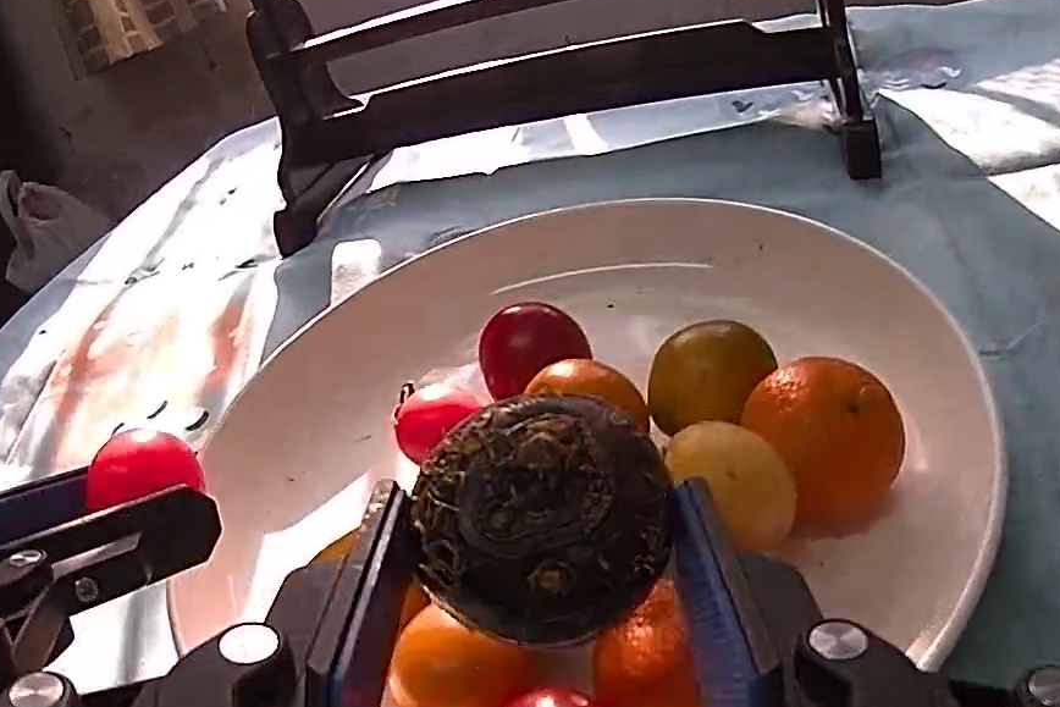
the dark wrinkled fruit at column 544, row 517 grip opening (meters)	0.040
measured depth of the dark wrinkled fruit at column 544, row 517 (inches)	4.2
